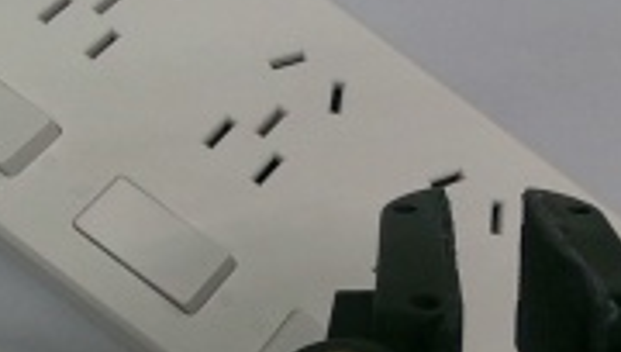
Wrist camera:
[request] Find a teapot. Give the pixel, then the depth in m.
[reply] I can't find the teapot in this picture.
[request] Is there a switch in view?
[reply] yes
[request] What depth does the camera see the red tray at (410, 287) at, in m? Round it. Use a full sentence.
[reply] I can't find the red tray in this picture.
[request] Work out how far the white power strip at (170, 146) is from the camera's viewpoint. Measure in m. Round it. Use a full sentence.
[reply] The white power strip at (170, 146) has a depth from the camera of 0.16 meters.
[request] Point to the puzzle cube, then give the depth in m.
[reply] I can't find the puzzle cube in this picture.
